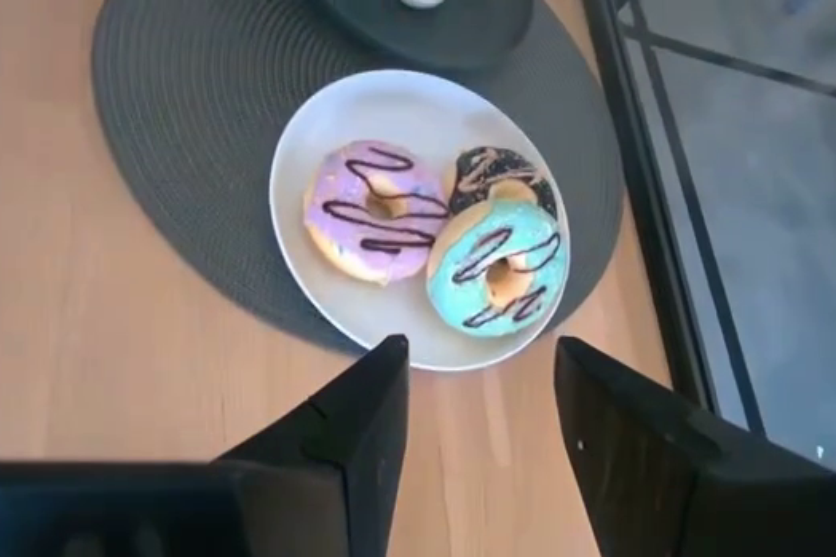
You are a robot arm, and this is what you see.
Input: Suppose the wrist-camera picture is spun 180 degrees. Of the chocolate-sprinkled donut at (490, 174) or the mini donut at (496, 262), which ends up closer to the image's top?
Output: the mini donut
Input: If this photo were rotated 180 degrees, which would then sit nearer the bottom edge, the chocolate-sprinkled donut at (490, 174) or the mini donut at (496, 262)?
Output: the chocolate-sprinkled donut
